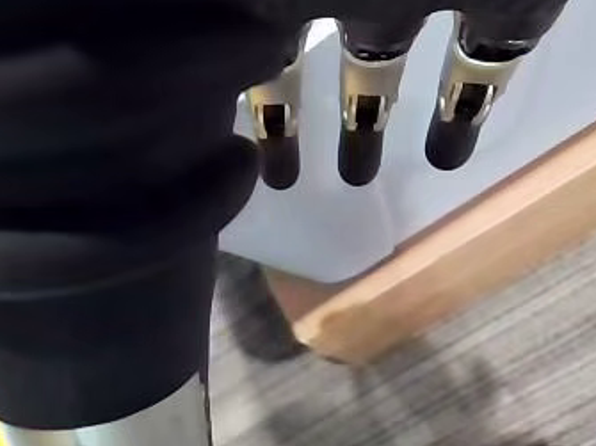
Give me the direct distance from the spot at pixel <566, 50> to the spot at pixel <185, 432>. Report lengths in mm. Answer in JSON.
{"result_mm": 314}
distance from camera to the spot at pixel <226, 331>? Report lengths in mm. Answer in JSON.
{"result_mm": 674}
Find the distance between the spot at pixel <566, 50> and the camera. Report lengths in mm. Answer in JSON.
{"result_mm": 311}
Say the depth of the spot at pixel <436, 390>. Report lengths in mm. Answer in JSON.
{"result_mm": 567}
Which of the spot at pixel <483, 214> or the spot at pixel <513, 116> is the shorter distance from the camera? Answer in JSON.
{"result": "spot at pixel <513, 116>"}
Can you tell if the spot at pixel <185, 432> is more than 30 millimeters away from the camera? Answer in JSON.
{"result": true}
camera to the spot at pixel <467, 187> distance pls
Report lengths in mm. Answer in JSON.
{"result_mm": 409}
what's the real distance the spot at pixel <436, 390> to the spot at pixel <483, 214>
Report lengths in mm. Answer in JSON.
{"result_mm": 228}
